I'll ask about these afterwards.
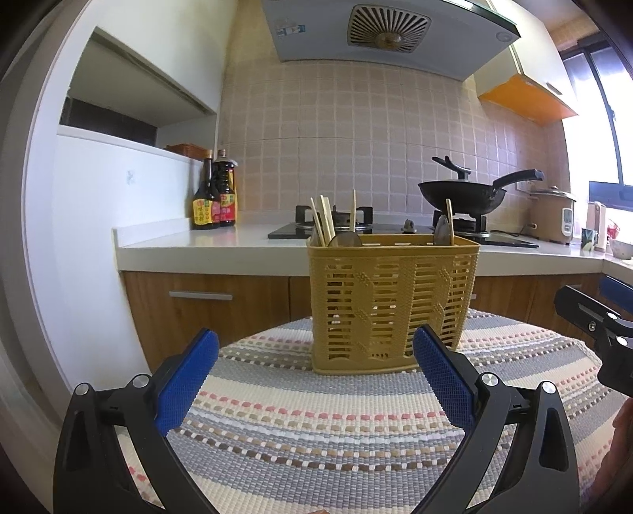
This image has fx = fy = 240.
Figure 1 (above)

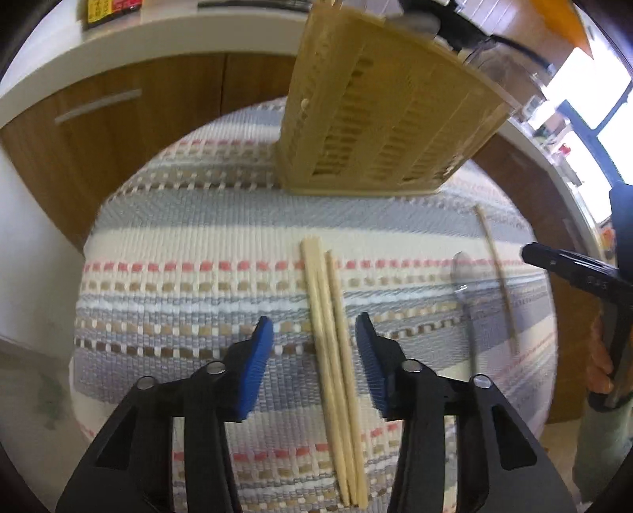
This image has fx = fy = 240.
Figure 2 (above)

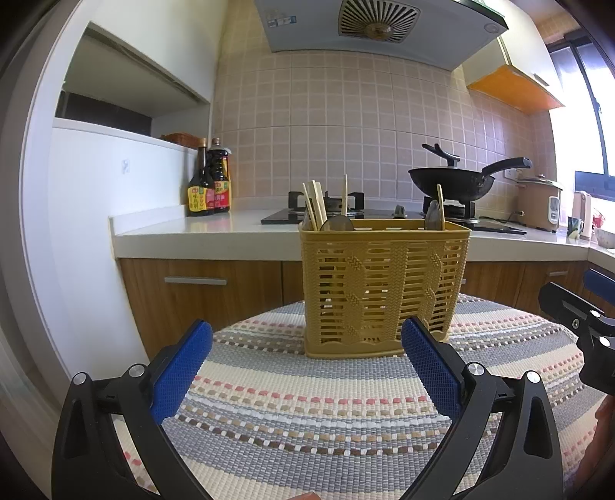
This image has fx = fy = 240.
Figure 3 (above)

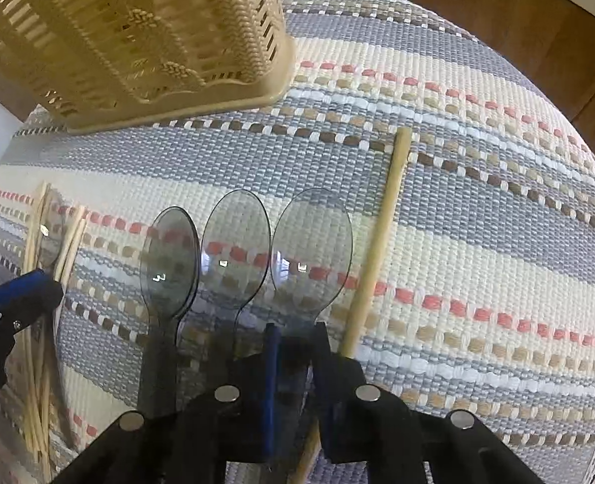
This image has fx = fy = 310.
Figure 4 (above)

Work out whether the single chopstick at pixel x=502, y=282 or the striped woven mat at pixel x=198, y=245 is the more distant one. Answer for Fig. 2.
single chopstick
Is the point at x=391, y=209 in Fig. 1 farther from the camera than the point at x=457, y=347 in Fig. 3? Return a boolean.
true
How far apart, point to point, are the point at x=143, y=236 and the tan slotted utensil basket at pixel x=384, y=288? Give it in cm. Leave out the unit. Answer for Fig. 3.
44.8
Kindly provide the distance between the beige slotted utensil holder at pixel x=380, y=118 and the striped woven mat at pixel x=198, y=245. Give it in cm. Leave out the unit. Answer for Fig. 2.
14.7
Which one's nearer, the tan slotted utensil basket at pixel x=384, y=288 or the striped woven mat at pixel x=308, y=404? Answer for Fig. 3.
striped woven mat
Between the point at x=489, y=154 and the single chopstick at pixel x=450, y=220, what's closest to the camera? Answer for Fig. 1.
single chopstick at pixel x=450, y=220
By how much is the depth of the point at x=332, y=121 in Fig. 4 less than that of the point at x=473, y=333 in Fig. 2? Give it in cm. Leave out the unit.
3.3
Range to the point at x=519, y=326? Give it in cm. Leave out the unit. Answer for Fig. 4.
11.4
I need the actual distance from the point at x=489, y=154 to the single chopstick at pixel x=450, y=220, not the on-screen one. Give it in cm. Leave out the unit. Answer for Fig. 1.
102.1
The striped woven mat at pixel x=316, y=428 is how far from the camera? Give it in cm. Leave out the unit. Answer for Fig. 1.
18.0
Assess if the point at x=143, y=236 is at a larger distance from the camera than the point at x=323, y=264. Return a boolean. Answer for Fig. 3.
true
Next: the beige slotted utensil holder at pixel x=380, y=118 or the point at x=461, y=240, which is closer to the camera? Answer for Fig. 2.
beige slotted utensil holder at pixel x=380, y=118
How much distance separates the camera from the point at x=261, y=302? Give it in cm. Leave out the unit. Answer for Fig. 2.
15.1
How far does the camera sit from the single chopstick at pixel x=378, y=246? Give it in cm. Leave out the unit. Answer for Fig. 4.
13.2
